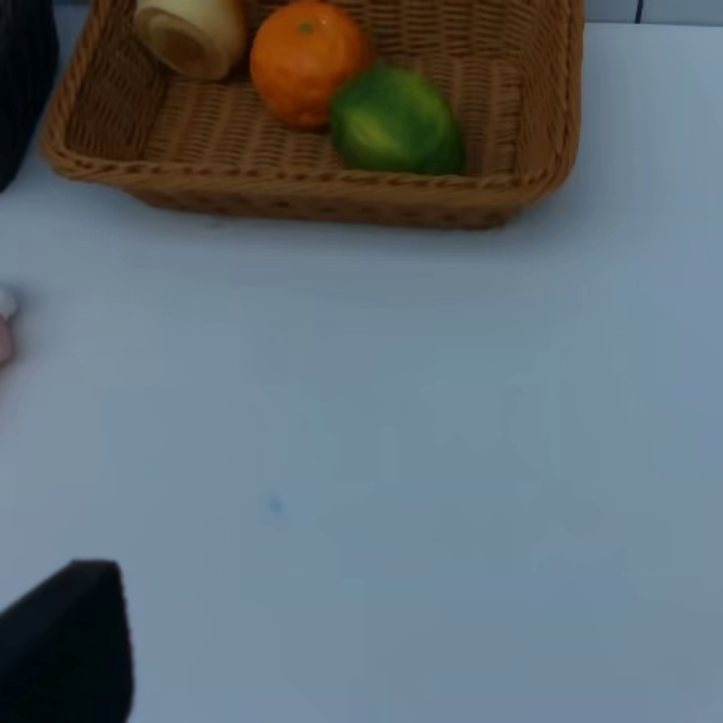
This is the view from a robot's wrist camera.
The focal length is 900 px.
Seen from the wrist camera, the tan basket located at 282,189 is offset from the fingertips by 3 in left.
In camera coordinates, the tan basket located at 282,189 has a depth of 19 in.
